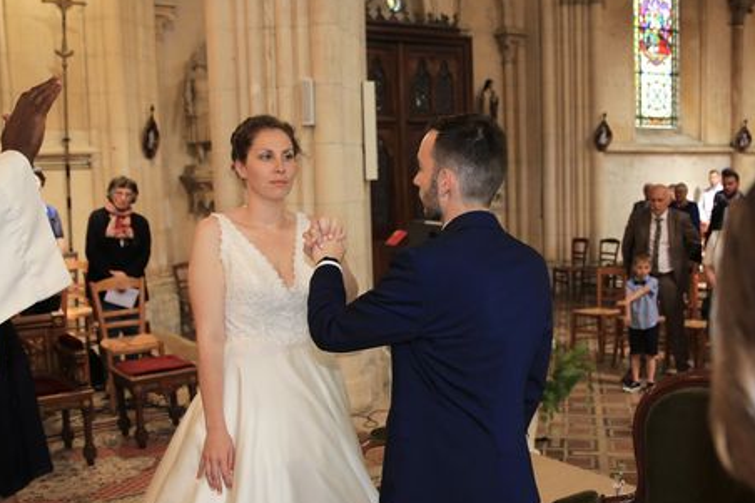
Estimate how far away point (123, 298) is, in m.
7.691
